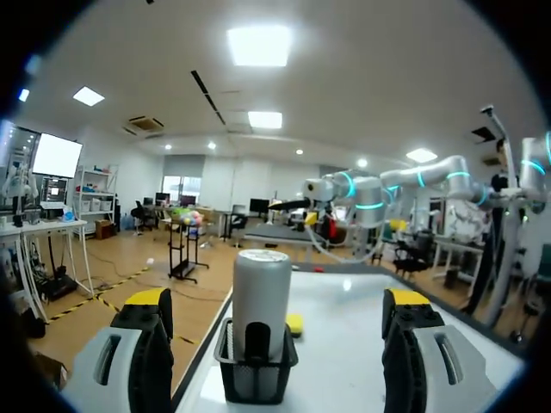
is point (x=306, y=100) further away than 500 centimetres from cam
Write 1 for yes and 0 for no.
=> 0
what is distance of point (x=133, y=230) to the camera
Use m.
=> 3.951 metres or so.
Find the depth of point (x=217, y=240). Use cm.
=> Approximately 471.9 centimetres.
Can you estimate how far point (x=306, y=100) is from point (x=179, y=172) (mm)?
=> I'd say 4520 millimetres.
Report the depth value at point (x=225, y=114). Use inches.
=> The camera is 115.9 inches from point (x=225, y=114).
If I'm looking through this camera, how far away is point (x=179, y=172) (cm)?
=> 506.5 centimetres from the camera.
